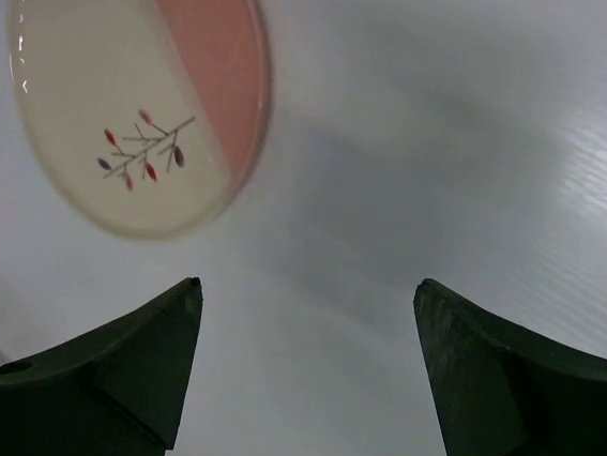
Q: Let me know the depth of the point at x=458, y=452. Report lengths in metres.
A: 0.11 m.
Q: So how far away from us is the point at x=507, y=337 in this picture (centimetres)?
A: 9 cm.
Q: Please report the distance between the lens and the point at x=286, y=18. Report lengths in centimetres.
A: 21 cm.
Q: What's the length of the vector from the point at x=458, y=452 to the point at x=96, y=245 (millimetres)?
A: 294 mm.
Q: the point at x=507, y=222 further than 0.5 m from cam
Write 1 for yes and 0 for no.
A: 0
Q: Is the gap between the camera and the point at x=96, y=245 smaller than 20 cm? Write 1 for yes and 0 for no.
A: 0
